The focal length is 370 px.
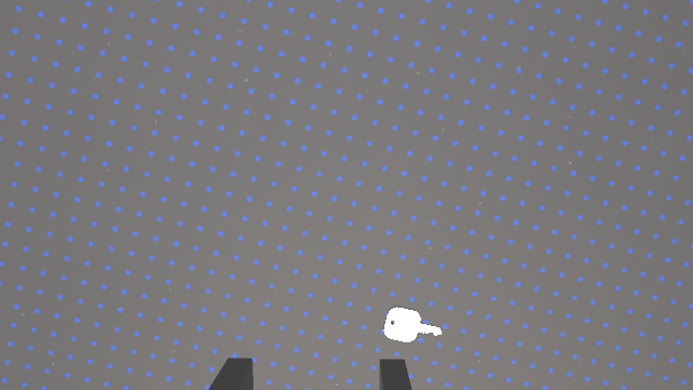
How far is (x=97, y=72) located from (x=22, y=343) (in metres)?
0.231

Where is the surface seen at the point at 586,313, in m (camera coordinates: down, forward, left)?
(0.099, 0.312, -0.200)

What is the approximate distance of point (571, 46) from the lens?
0.288 meters

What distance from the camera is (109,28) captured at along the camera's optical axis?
28.1 cm

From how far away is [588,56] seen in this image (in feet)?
0.949

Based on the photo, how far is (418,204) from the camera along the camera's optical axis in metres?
0.300

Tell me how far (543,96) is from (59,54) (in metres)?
0.372

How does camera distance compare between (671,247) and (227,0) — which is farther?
(671,247)

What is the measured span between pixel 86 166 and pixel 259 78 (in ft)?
0.500

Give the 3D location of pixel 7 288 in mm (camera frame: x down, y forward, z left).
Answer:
(76, 302, 274)

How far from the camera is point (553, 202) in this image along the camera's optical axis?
301mm

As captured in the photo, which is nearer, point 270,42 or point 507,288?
point 270,42

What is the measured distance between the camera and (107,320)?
306 millimetres

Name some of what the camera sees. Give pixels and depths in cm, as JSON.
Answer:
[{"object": "key", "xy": [406, 324], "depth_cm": 30.7}]

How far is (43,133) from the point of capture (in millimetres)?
289

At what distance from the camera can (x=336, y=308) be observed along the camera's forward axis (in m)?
0.308

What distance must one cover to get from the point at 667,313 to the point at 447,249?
7.67 inches
